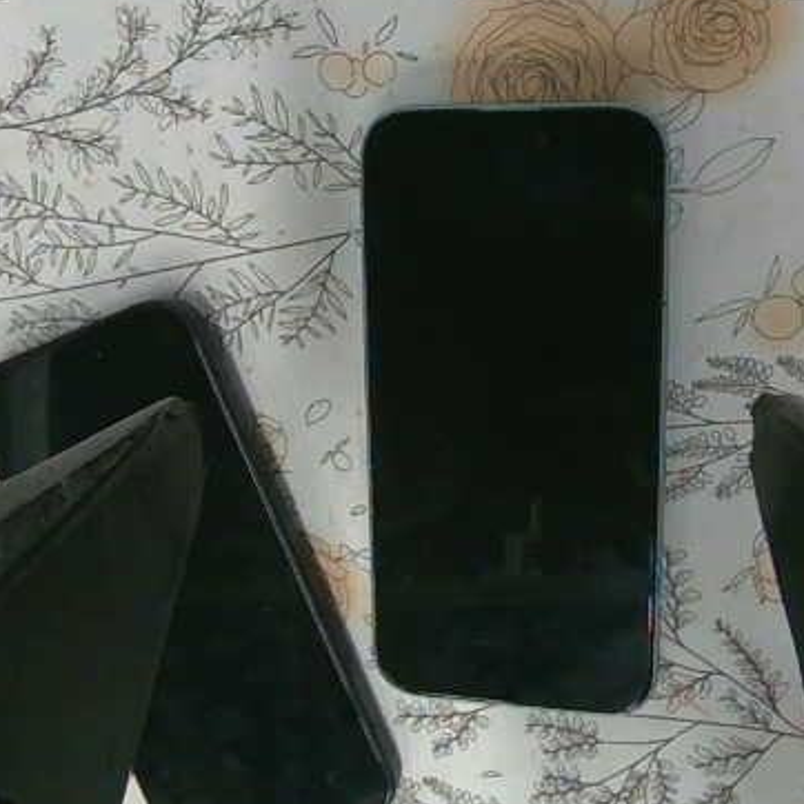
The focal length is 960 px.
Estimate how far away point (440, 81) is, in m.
0.228
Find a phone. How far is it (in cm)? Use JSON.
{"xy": [514, 192], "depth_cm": 21.9}
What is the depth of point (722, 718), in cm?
23.7
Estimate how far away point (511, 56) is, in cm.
22.5
